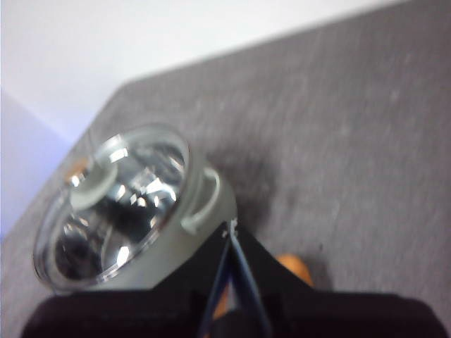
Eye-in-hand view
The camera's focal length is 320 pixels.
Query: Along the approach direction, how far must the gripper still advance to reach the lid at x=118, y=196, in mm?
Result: I'd say 326 millimeters.
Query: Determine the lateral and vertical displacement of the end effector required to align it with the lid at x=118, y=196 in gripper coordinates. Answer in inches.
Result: You'd move 6.8 inches left and 5.8 inches down.
